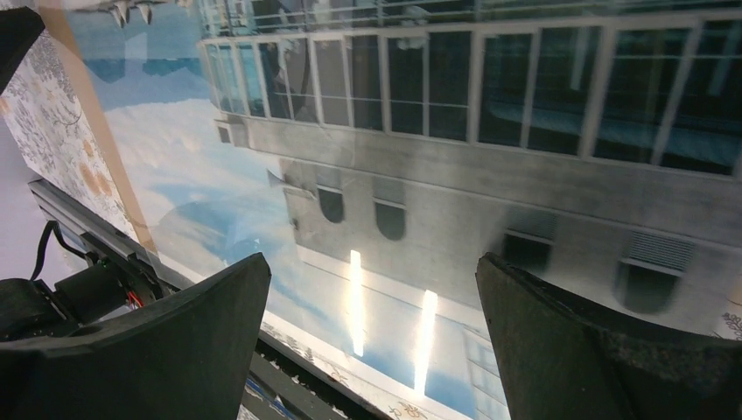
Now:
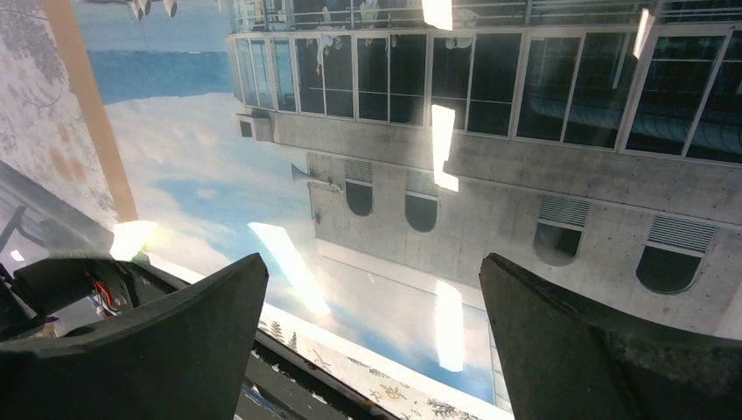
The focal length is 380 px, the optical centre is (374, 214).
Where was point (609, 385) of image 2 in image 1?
on the gripper
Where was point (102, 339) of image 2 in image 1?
on the gripper
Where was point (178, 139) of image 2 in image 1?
[167, 145]
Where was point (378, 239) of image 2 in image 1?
[352, 247]
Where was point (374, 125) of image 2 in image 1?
[338, 131]
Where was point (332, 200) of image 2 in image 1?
[307, 207]
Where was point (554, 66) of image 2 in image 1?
[509, 66]
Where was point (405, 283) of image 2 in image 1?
[381, 291]
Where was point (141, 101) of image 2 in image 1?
[132, 107]
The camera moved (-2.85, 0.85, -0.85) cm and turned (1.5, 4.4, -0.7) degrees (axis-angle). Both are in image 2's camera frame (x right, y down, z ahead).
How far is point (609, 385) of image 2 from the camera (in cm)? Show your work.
Match in image 1: it moves with the camera, so can't triangulate
Depth ≈ 6.7 cm
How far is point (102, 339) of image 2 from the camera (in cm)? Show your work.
Match in image 1: it moves with the camera, so can't triangulate
Depth ≈ 6.5 cm
